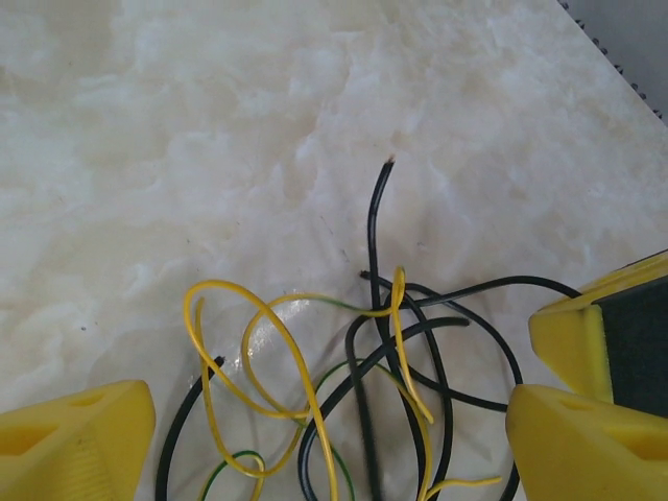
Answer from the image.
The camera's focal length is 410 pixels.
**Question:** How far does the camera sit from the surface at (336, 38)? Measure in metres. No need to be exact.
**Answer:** Roughly 0.22 metres from the viewpoint.

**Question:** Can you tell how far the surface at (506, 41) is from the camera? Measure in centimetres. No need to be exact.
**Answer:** Around 28 centimetres.

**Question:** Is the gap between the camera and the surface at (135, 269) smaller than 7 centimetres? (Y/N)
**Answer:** N

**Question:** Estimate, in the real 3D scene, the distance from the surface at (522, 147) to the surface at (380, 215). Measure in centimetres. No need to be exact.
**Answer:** About 12 centimetres.

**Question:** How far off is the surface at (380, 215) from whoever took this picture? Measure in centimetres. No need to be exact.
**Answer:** About 19 centimetres.

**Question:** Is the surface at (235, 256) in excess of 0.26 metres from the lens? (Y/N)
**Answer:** N

